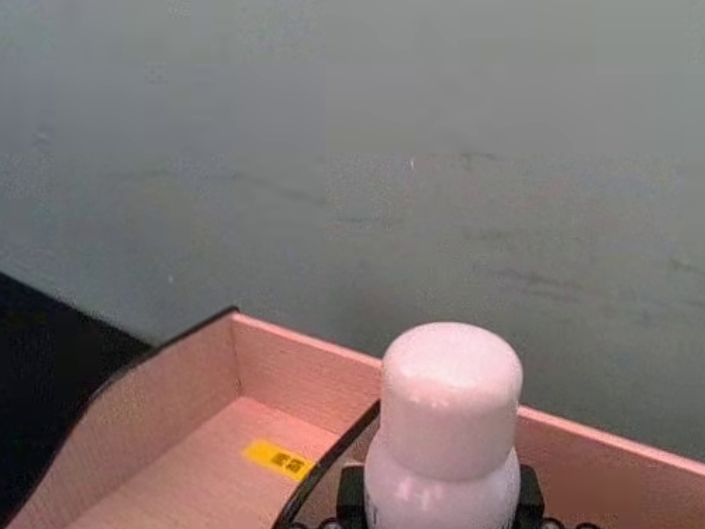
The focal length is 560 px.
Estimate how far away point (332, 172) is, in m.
0.329
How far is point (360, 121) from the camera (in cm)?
30.4
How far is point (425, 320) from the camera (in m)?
0.339
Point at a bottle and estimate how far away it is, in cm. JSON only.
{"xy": [441, 462], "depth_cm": 12.6}
